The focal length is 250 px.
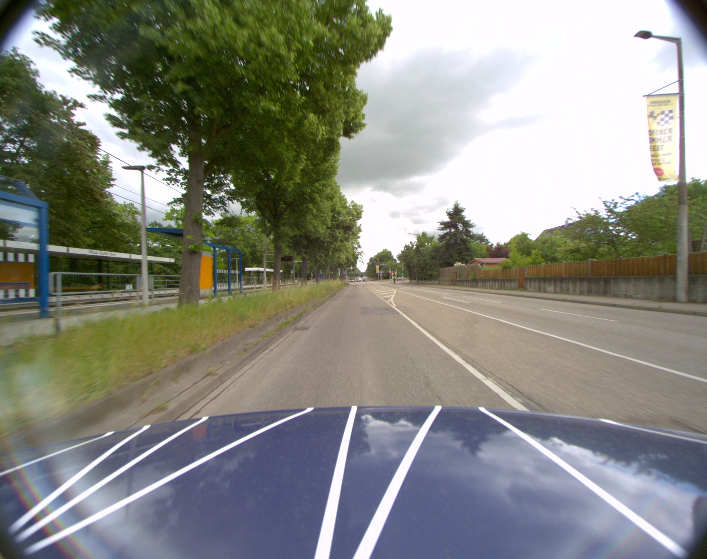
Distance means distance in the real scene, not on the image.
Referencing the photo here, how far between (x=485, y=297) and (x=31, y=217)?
20221mm

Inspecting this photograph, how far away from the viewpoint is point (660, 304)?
34.0 ft

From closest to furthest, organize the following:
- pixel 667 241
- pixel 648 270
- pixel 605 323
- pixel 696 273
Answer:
pixel 605 323, pixel 696 273, pixel 648 270, pixel 667 241

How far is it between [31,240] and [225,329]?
3810mm

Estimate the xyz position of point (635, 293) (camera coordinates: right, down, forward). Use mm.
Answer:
(13912, 562, 12324)

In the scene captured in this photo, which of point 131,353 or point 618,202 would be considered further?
point 618,202

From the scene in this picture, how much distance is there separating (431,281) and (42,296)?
150 feet

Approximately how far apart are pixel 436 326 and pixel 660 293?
1164 cm

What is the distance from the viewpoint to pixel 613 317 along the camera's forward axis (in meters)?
8.67

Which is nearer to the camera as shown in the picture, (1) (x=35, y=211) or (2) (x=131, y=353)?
(2) (x=131, y=353)

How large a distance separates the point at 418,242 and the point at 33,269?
161ft

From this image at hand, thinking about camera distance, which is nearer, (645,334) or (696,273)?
(645,334)

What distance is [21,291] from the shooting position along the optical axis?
15.2 ft

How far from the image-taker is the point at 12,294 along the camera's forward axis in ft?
14.8

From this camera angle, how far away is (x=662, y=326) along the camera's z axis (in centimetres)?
719

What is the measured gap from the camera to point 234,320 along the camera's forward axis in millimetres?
6007

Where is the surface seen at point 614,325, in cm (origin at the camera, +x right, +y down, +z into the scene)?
(767, 128, 734)

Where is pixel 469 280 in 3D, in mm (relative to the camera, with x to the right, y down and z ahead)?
(14085, -265, 30663)

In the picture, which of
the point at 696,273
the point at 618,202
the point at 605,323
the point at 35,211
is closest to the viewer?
the point at 35,211

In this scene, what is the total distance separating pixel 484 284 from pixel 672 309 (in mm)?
18206

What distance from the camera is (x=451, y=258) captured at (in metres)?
38.5

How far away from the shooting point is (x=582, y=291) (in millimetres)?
15144

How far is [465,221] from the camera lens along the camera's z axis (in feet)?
125
